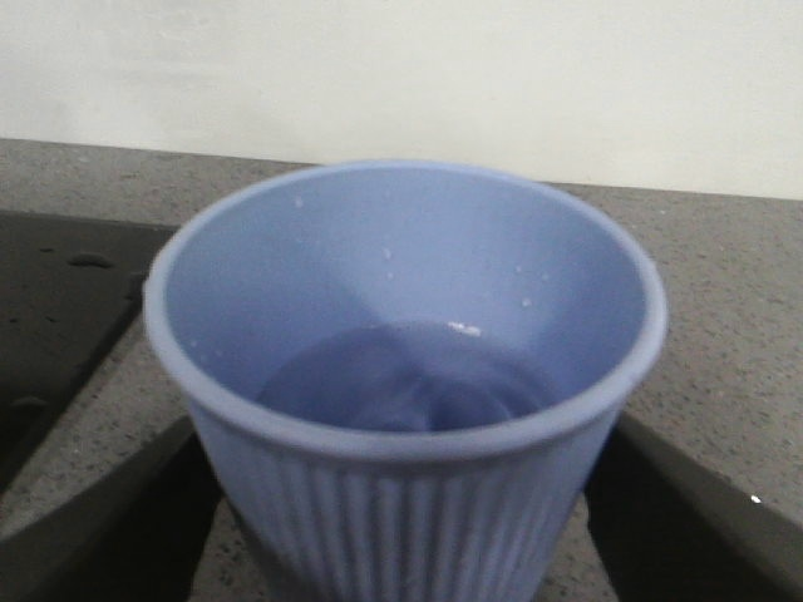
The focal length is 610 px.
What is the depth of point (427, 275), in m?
0.125
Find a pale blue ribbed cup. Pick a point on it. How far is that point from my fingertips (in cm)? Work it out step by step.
Where the fingertips would meet: at (410, 454), depth ≈ 11.7 cm
Pale blue ribbed cup: at (453, 514), depth ≈ 6.8 cm
Forward = object depth − fingertip depth = 6.8 − 11.7 = -4.9 cm
Right of the fingertips ≈ 0.4 cm
Down from the fingertips ≈ -0.7 cm
Straight-line distance = √(forward² + right² + down²) = √((-4.9)² + 0.4² + (-0.7)²) = 5.0 cm
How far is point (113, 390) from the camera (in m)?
0.227
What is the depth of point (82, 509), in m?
0.080
